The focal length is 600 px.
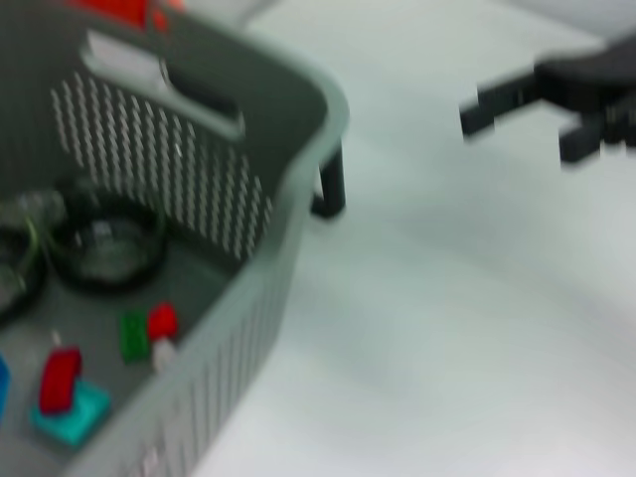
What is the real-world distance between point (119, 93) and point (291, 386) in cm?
20.9

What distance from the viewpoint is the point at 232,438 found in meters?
0.36

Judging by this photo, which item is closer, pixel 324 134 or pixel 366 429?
pixel 324 134

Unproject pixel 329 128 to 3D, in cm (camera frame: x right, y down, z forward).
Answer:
(0.8, -4.8, 25.7)

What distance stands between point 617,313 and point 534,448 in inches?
5.56

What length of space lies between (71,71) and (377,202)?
25.0 cm

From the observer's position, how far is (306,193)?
0.24 m

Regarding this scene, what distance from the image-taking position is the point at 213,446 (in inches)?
13.74

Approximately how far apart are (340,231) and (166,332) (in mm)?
161

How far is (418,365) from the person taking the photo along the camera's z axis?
40.6 centimetres

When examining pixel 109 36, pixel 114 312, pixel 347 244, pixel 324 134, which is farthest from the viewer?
pixel 347 244

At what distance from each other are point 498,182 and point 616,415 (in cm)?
21.9

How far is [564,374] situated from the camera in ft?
1.37

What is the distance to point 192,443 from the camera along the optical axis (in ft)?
0.94

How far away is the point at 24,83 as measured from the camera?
1.265ft

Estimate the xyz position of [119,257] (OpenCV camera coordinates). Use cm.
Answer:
(-13.5, 1.1, 42.9)

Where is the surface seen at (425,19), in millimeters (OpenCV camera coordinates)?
(134, -262, 715)

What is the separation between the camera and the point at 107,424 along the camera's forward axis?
354 mm

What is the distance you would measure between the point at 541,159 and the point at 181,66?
371mm

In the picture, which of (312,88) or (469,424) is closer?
(312,88)

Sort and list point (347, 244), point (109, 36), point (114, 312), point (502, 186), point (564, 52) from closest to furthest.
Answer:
point (109, 36)
point (114, 312)
point (347, 244)
point (502, 186)
point (564, 52)

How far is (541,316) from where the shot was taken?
0.45m

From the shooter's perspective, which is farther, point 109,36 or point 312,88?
point 109,36
